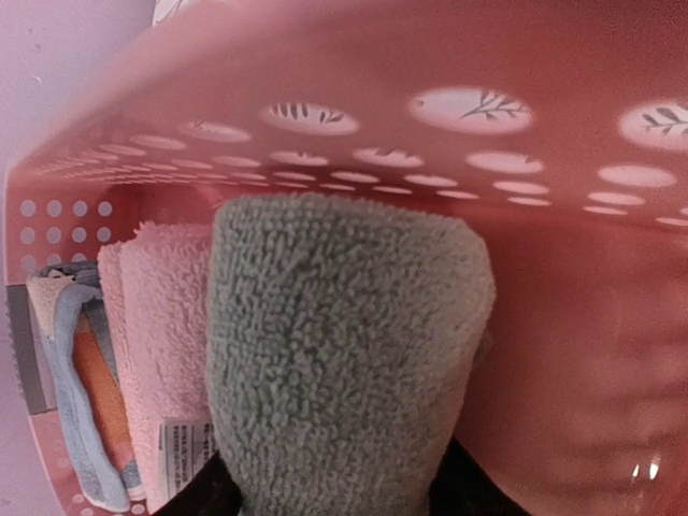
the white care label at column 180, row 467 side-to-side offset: left by 45 millimetres
